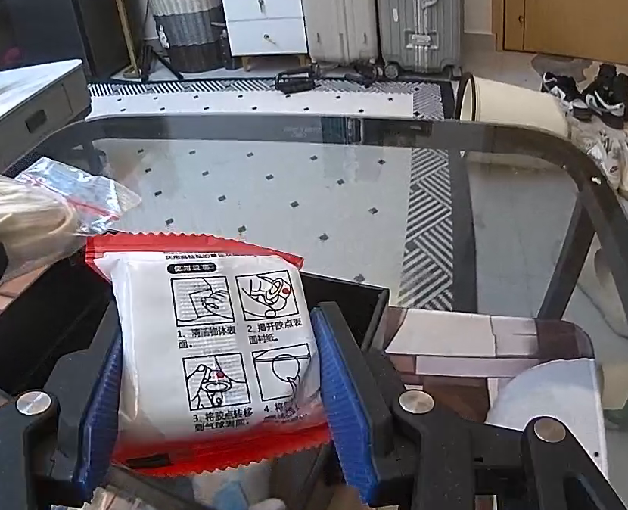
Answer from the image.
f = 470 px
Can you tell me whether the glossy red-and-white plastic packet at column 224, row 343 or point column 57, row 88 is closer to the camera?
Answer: The glossy red-and-white plastic packet at column 224, row 343
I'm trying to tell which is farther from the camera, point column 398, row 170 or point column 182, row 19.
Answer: Point column 182, row 19
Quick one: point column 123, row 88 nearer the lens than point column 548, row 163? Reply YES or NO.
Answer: NO
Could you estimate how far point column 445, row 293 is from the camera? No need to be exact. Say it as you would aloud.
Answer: Thirty-one centimetres
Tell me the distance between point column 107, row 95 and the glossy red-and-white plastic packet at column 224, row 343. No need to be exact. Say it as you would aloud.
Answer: Two hundred sixteen centimetres
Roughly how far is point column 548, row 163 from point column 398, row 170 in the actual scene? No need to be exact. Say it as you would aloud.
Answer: Seventeen centimetres
